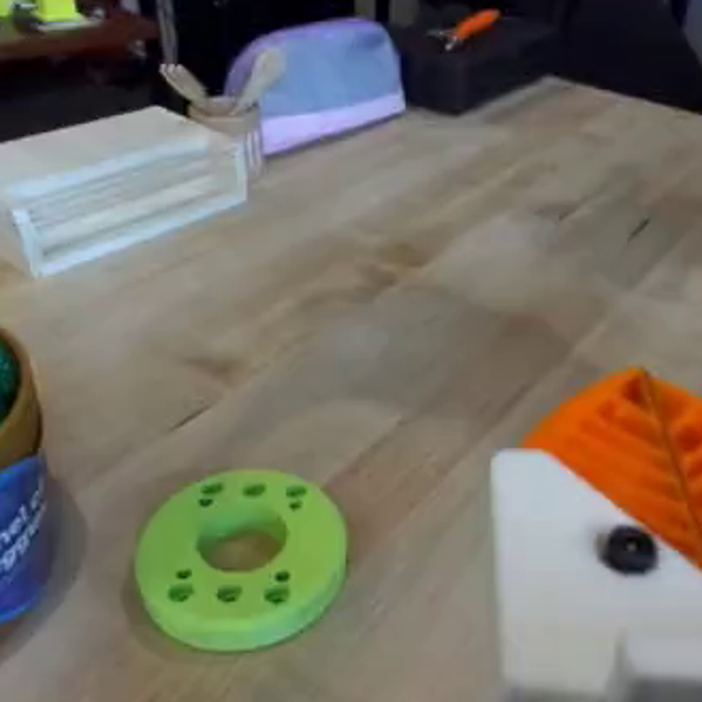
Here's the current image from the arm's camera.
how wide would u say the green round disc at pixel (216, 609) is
Roughly 8.6 cm
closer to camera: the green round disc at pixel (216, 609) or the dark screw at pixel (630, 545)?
The dark screw
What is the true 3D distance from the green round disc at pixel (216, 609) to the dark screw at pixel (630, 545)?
Roughly 23.2 cm
